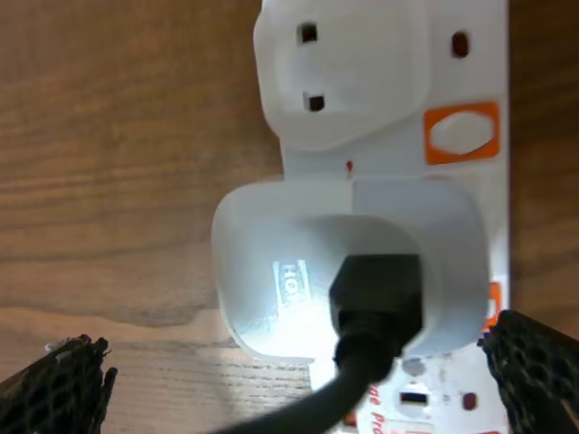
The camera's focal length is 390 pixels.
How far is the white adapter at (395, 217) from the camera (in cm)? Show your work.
Physical size ≈ 8.4 cm
Endpoints: (215, 217), (507, 217)
Size in pixels = 507 - 215 = 292 px
Depth = focal length · physical size / size in pixels = 390 · 8.4 / 292 = 11.2 cm
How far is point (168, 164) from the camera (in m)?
0.16
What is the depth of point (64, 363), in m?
0.08
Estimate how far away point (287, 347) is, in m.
0.10
